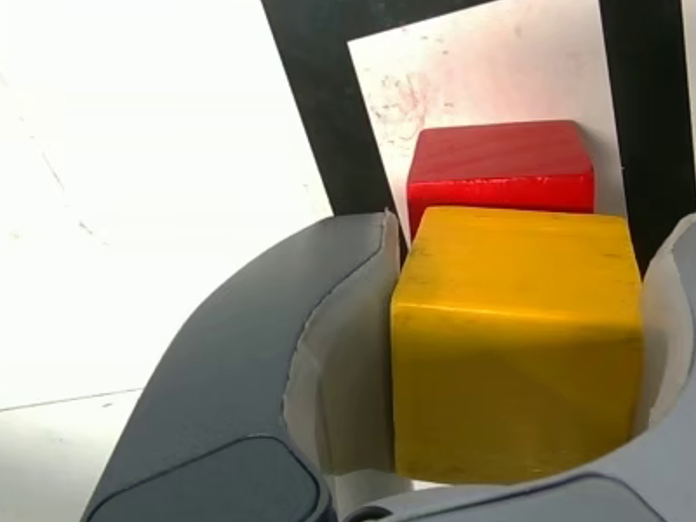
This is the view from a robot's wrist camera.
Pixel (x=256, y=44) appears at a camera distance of 17.8 cm.
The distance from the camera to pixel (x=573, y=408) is 10.7 cm.
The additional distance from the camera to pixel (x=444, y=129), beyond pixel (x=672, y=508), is 12.1 cm.
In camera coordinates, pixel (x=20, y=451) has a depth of 26.7 cm.
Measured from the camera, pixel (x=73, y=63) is 18.9 cm away.
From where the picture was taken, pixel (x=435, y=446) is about 11.6 cm away.
